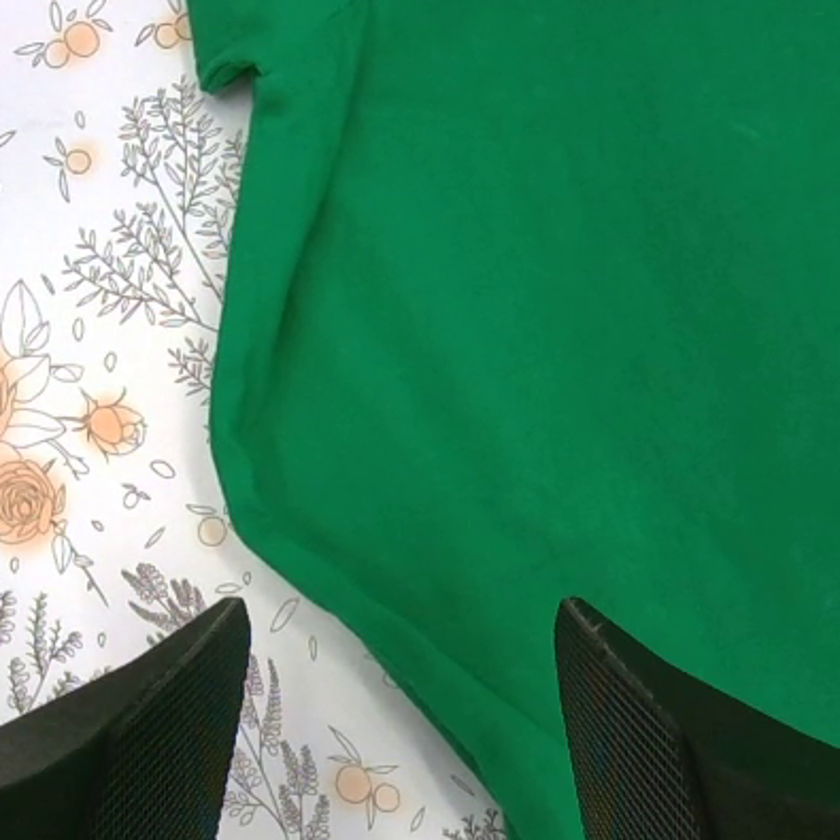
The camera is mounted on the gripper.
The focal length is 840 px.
Q1. Camera's-eye view: which sideways move, right or left, would carry the gripper clear of the sleeve @ (243,28)?
A1. right

Q2. Which gripper side, right or left, should face the sleeve @ (243,28) for a sideways push, as the camera sees it?
A2. left

